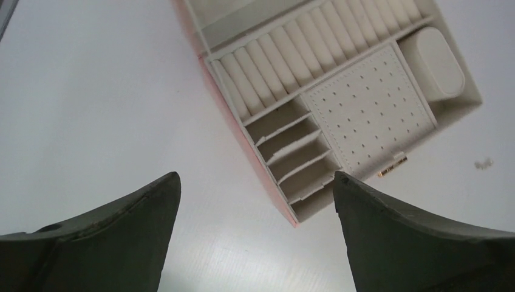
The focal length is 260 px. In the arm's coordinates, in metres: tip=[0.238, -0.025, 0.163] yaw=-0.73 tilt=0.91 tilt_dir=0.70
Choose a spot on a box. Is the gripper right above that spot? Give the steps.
Box: pixel (326, 107)
Going straight down, the gripper lands at: (234, 165)
Offset right in the image ≈ 0.080 m
Offset up in the image ≈ 0.055 m
Image right, in the arm's axes = (cos(yaw), sin(yaw)) = (cos(-0.73), sin(-0.73)) = (0.745, -0.667)
Image up, in the arm's axes = (-sin(yaw), cos(yaw)) = (0.667, 0.745)
Move = offset right · image right + offset up · image up = 0.080 · (0.745, -0.667) + 0.055 · (0.667, 0.745) = (0.096, -0.012) m
Target = tip + move = (0.238, -0.025) + (0.096, -0.012) = (0.334, -0.037) m
Length of the move = √(0.096² + (-0.012)²) = 0.097 m
Lined up (within 0.02 m)? 0.097 ≥ 0.02, so no
